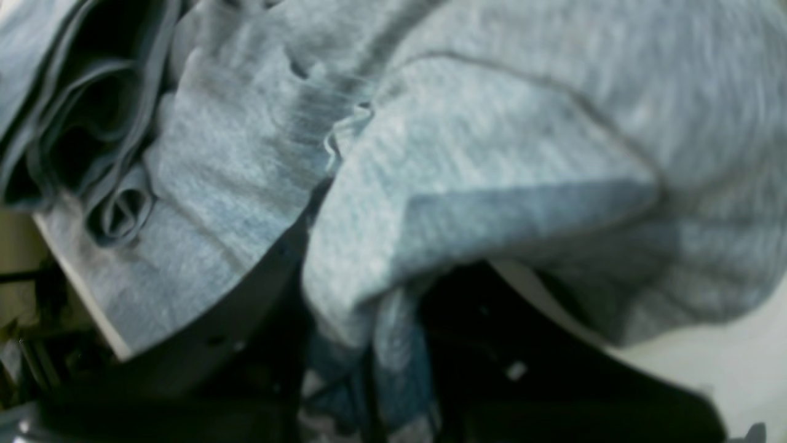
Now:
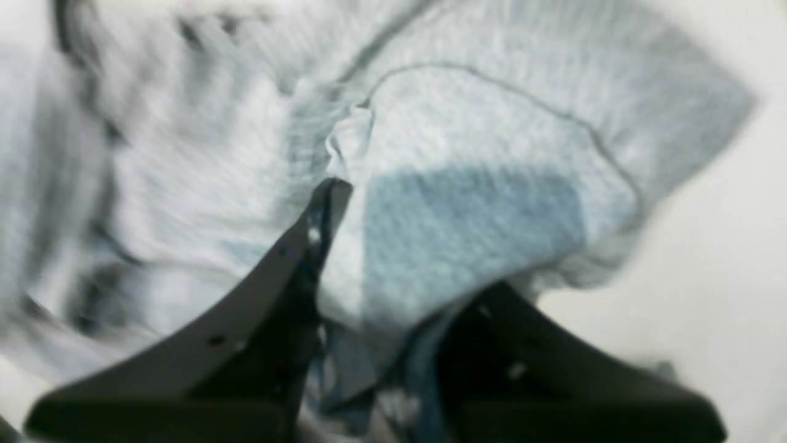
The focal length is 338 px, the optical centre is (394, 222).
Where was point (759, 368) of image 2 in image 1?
out of view
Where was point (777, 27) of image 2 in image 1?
out of view
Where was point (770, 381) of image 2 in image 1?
out of view
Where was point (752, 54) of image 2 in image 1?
out of view
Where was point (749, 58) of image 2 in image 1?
out of view
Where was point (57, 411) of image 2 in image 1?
on the gripper
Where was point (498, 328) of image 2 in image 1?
on the gripper
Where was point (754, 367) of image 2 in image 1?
out of view
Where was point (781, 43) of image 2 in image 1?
out of view
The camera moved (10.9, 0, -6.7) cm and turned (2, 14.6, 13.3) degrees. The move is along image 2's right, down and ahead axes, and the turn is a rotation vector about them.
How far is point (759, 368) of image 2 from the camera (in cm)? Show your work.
In image 1: out of view, so can't triangulate
Depth: about 13.4 cm
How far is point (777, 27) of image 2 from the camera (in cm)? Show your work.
In image 1: out of view, so can't triangulate
Depth: about 11.6 cm
